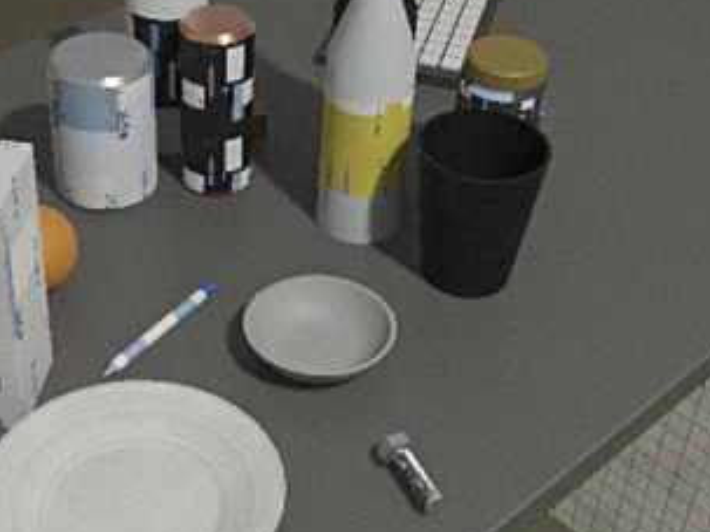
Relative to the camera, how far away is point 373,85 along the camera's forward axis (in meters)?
0.879

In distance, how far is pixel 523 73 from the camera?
2.958 feet

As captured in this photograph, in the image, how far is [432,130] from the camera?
2.953 feet

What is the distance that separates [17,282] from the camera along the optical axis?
29.20 inches

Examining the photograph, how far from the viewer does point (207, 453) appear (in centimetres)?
77.7

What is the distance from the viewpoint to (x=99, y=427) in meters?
0.783

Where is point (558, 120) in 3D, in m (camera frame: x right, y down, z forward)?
(0.168, -0.120, 1.110)

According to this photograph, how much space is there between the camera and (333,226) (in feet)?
3.141

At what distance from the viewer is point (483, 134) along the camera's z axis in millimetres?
919

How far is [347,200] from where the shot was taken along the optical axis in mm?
938
